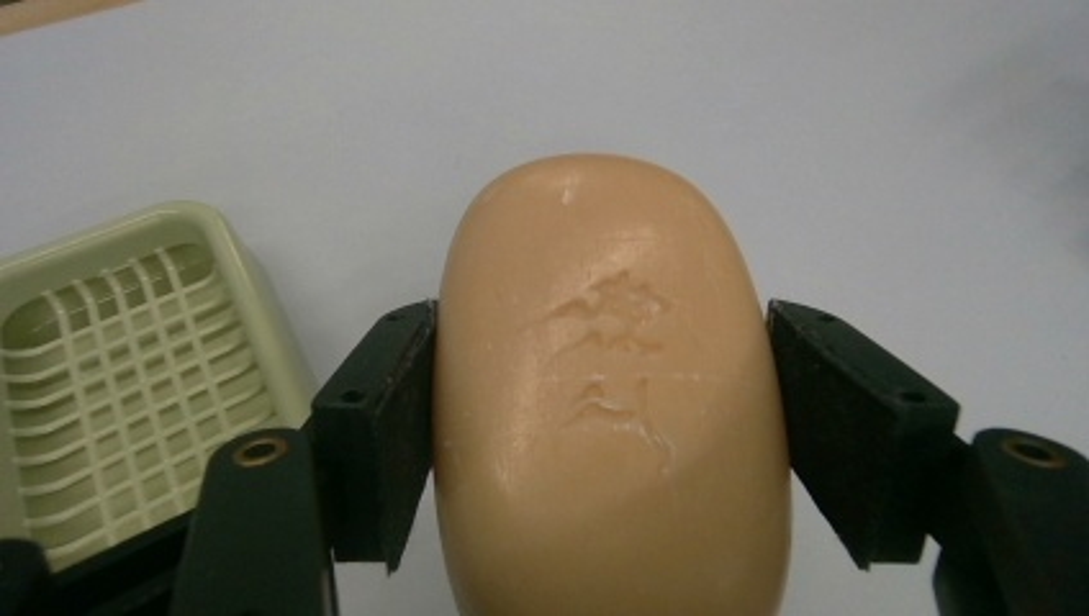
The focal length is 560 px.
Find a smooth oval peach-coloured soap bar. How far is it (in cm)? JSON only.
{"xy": [615, 496], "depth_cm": 7.3}
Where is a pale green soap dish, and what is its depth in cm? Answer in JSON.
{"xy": [152, 368], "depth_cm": 17.6}
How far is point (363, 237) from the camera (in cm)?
22.6
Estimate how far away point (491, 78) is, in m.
0.28
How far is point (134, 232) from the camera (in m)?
0.19
